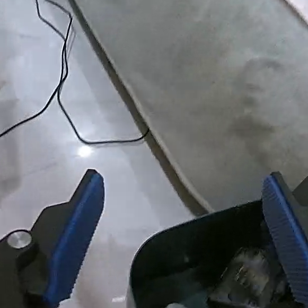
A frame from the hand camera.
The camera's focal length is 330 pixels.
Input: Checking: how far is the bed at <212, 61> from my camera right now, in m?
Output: 0.38 m.
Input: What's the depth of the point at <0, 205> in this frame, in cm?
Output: 56 cm.
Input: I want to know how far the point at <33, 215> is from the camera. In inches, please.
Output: 22 in.
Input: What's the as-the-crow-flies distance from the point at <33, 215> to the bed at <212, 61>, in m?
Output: 0.42 m.
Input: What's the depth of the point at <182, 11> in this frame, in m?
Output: 0.40 m.
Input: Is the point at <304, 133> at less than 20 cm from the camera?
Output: No.
